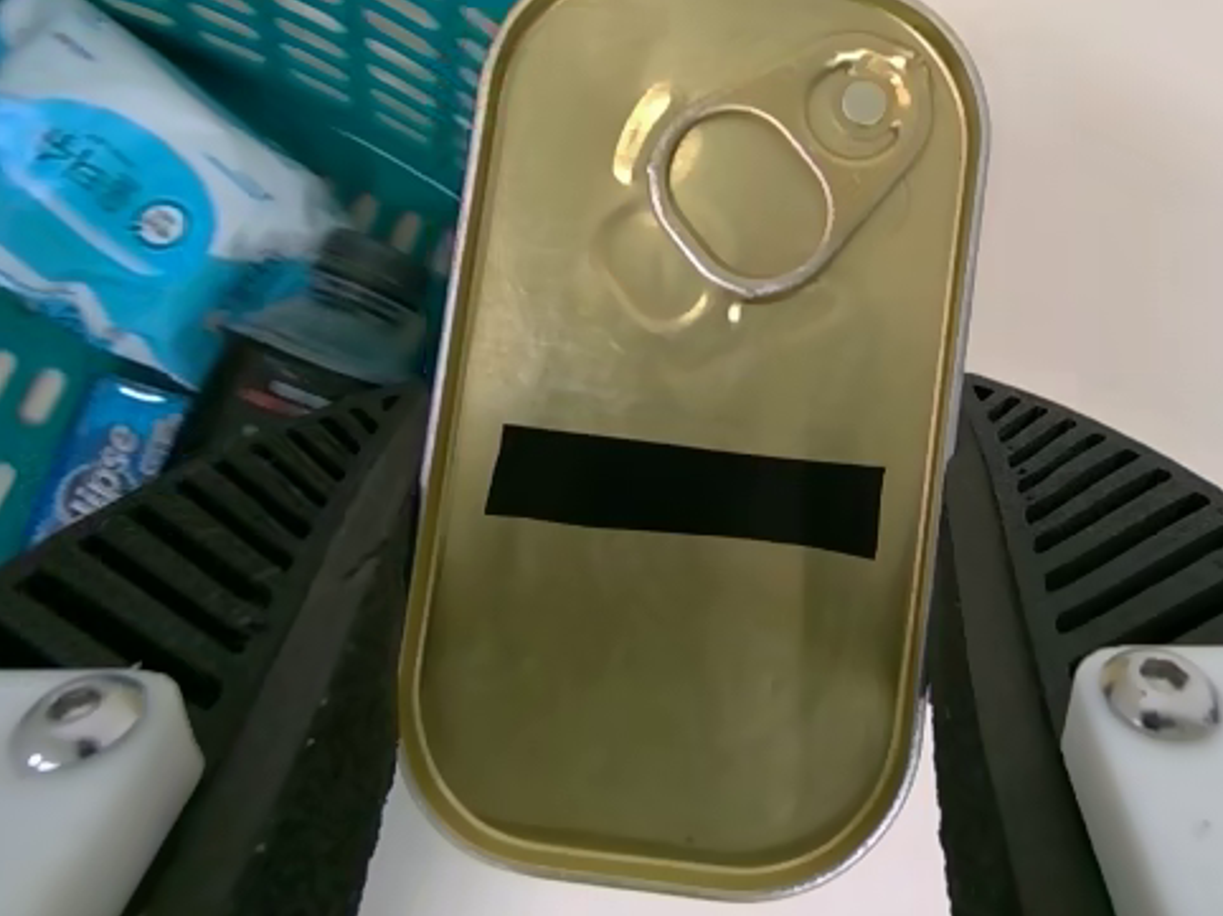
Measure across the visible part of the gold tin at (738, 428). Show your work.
Real size ≈ 5.8 cm
Edges: (436, 392), (948, 453)
Size in pixels = √((948 − 436)² + (453 − 392)²) = 516 px
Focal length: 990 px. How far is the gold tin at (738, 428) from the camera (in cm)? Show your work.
Depth = focal length × real size / size in pixels = 990 × 5.8 / 516 = 11.1 cm
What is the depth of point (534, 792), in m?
0.109
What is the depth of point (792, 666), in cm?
11.0
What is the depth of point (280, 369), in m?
0.326
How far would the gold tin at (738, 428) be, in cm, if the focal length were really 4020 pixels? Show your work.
Depth = focal length × real size / size in pixels = 4020 × 5.8 / 516 = 45.2 cm
